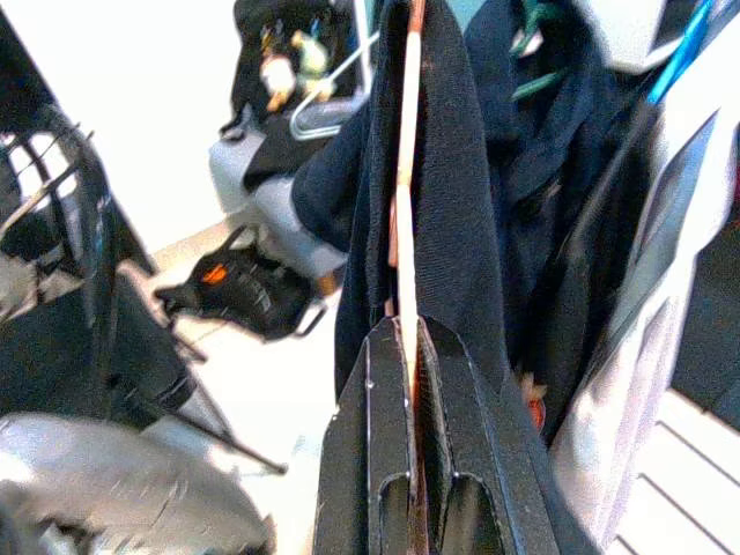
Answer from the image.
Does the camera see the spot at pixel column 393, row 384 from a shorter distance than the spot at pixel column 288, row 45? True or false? True
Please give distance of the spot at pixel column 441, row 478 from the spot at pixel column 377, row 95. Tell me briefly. That's roughly 3.8 in.
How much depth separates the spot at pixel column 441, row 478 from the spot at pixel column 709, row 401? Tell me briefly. Roughly 36.2 in.
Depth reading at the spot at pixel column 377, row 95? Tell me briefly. Approximately 4.8 in.
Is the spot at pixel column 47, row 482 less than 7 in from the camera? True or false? False
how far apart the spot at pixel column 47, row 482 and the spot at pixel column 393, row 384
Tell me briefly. I get 15.8 in.
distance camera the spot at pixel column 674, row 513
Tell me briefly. It's roughly 33.7 in from the lens.
